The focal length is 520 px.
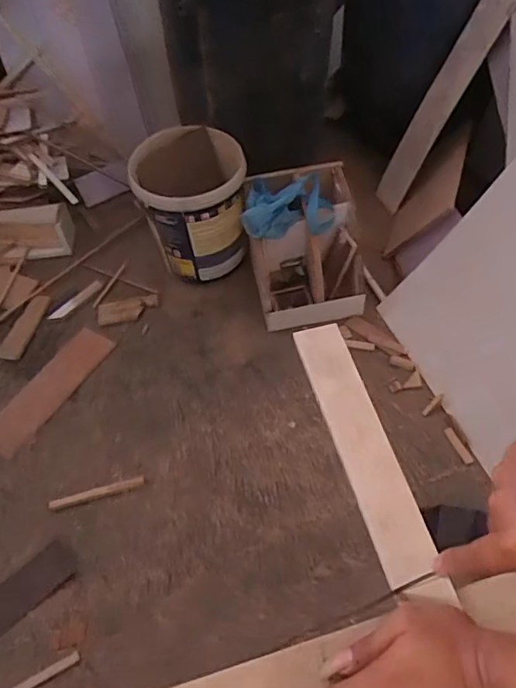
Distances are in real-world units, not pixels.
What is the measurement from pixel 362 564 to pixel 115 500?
58.7 cm

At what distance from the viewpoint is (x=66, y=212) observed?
161.8 centimetres

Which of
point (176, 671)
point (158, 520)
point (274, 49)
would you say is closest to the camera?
point (176, 671)

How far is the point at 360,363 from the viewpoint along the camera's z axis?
144.9cm

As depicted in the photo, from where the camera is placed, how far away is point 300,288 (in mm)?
1534

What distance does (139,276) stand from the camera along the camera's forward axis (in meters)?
1.72

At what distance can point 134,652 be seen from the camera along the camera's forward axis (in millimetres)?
1115

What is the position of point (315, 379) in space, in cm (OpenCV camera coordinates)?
(5.9, 3.5, 52.7)

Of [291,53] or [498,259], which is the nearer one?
[498,259]

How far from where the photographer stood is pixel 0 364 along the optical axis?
4.821 ft

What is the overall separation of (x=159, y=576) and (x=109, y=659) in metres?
0.17

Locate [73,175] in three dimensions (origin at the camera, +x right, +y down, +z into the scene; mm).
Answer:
(-592, -545, 1667)

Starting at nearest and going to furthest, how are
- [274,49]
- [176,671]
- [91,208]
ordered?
[176,671], [274,49], [91,208]

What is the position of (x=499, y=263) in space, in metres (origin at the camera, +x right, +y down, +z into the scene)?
(0.588, -0.197, 1.225)

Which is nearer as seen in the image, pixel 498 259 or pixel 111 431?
pixel 498 259

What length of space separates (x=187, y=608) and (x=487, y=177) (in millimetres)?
1494

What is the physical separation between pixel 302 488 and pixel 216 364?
0.43 meters

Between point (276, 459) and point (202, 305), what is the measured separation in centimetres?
52.9

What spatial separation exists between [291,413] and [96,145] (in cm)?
114.2

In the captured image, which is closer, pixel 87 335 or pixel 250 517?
pixel 250 517

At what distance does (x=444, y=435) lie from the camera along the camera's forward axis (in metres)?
1.31

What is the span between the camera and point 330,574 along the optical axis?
1.16 m

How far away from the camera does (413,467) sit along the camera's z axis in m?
1.26
